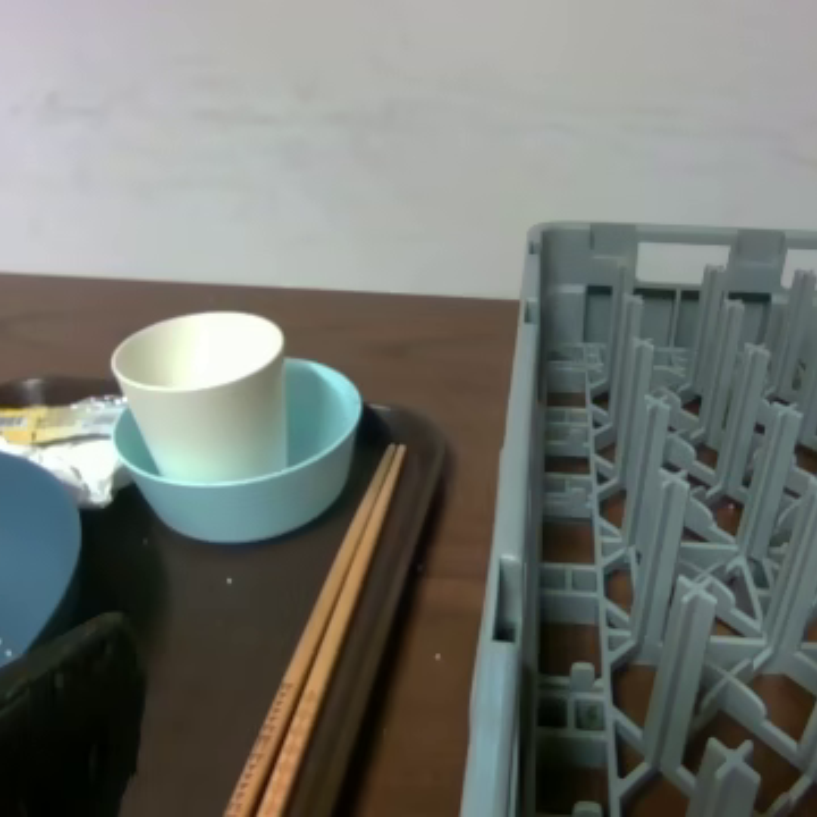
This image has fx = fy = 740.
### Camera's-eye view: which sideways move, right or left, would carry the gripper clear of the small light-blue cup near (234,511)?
right

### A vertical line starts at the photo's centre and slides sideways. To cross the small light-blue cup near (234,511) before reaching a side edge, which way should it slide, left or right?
left

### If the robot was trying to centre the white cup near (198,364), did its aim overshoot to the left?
no

